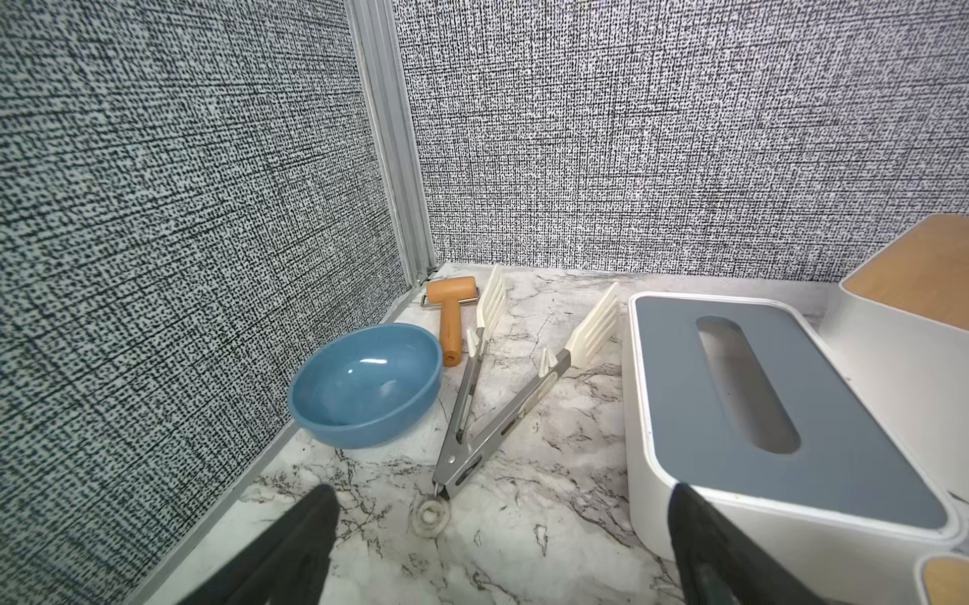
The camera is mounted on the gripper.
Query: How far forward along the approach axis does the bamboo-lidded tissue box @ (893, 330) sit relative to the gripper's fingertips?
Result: about 107 mm
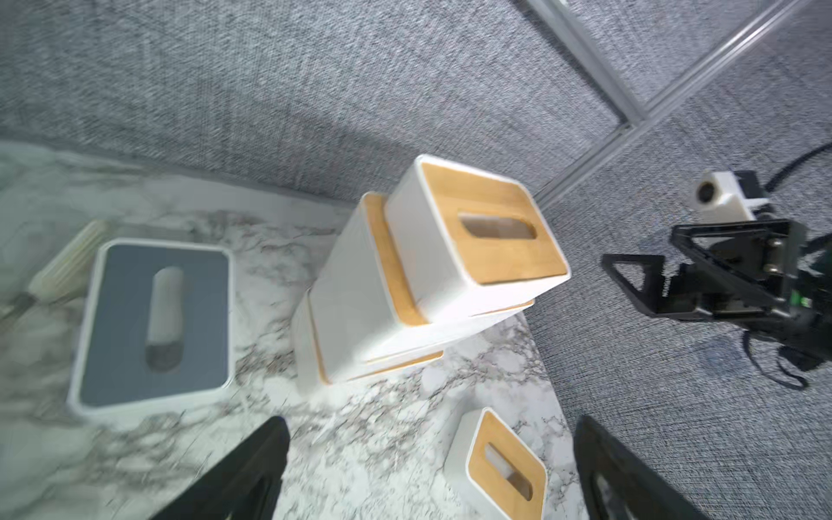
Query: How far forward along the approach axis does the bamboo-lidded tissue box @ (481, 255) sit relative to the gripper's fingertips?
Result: about 144 mm
